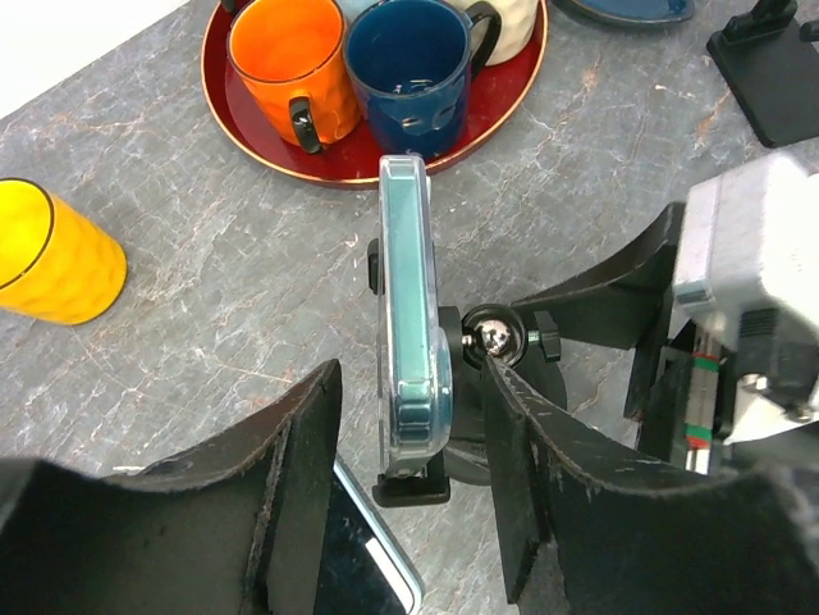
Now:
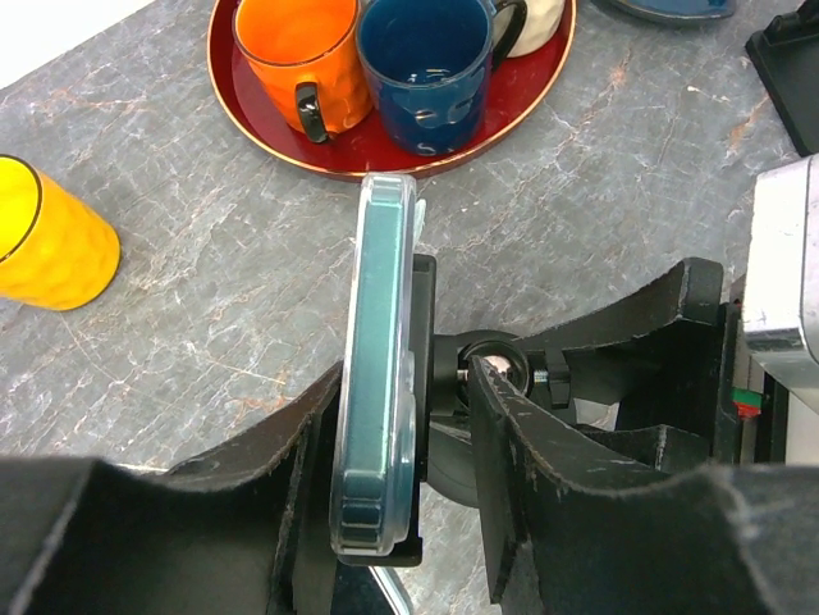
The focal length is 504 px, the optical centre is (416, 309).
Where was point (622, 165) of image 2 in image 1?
[598, 161]
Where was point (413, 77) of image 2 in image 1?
[399, 88]
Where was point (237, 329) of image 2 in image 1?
[243, 333]
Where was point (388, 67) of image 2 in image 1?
[374, 79]
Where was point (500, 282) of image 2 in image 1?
[490, 276]
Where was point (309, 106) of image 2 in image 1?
[302, 120]
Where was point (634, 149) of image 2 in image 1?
[608, 145]
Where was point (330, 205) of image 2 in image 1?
[326, 212]
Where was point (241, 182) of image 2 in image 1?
[239, 194]
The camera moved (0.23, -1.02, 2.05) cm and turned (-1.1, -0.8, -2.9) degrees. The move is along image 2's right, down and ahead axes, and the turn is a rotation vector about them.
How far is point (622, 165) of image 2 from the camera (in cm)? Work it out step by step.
Same point in image 1: (598, 161)
Lens distortion: small
With the camera's turn undone = (598, 161) rotated by (1.1, 0.8, 2.9) degrees = (615, 159)
Disparity in x = 615 - 622 = -7 px, too small to triangulate
Depth by eye ≈ 37.2 cm
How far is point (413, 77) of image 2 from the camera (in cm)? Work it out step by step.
Same point in image 1: (399, 88)
Lens distortion: small
With the camera's turn undone = (399, 88) rotated by (1.1, 0.8, 2.9) degrees = (417, 76)
Disparity in x = 417 - 413 = 4 px, too small to triangulate
Depth by eye ≈ 38.7 cm
